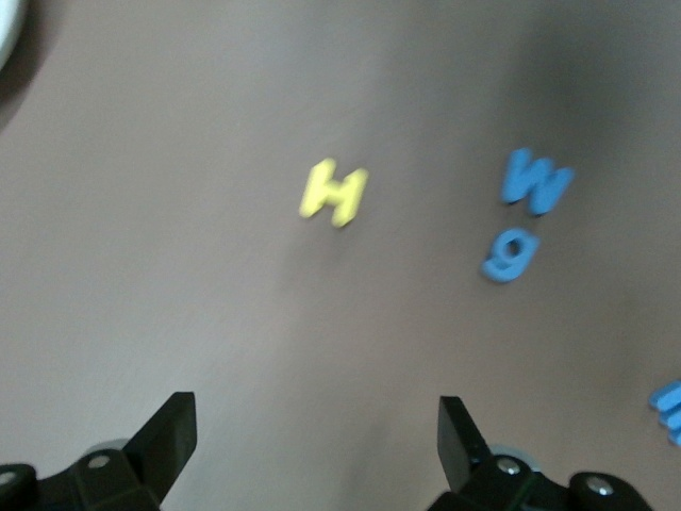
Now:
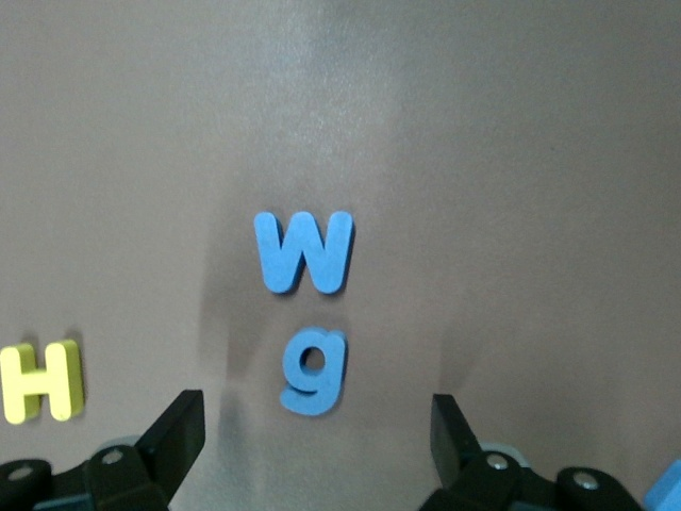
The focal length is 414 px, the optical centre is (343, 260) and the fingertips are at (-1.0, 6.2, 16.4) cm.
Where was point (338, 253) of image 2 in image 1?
[558, 192]
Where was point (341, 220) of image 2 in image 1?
[566, 173]
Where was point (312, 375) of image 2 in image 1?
[509, 256]
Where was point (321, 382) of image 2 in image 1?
[514, 262]
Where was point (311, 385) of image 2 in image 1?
[506, 262]
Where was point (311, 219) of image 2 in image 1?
[551, 165]
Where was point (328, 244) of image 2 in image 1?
[554, 183]
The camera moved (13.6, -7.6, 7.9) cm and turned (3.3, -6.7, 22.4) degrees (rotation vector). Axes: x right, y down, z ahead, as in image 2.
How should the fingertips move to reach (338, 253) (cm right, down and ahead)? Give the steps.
Same point in image 1: (558, 192)
Lens distortion: small
Without the rotation = (558, 192) rotated by (-3.3, 6.7, -22.4) degrees = (578, 122)
Shift in x = 578 − 338 = 240 px
Pixels from centre = 578 − 343 = 235 px
Depth = (focal length × move right − pixels from centre × move ahead) / shift = (414 × 13.6 − 235 × 7.9) / 240 = (5630.4 − 1856.5) / 240 = 3773.9 / 240 = 15.7 cm
Right of the camera = (x − centre x) × depth / focal length = (338 − 343) × 15.7 / 414 = -0.2 cm
Down from the camera = (y − centre y) × depth / focal length = (253 − 260) × 15.7 / 414 = -0.3 cm
From the fingertips = (right, down, depth) − fingertips = (-0.2, -0.3, 15.7) − (-1.0, 6.2, 16.4) = (0.8, -6.5, -0.7) cm
Would the fingertips close on that exact spot? no
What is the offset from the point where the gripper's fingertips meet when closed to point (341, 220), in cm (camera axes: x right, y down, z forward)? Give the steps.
Same point in image 1: (566, 173)
Lens distortion: small
Without the rotation = (566, 173) rotated by (-3.3, 6.7, -22.4) degrees = (578, 101)
Shift in x = 578 − 341 = 237 px
Pixels from centre = 578 − 343 = 235 px
Depth = (focal length × move right − pixels from centre × move ahead) / shift = (414 × 13.6 − 235 × 7.9) / 237 = (5630.4 − 1856.5) / 237 = 3773.9 / 237 = 15.9 cm
Right of the camera = (x − centre x) × depth / focal length = (341 − 343) × 15.9 / 414 = -0.1 cm
Down from the camera = (y − centre y) × depth / focal length = (220 − 260) × 15.9 / 414 = -1.5 cm
From the fingertips = (right, down, depth) − fingertips = (-0.1, -1.5, 15.9) − (-1.0, 6.2, 16.4) = (0.9, -7.7, -0.5) cm
Would the fingertips close on that exact spot? no
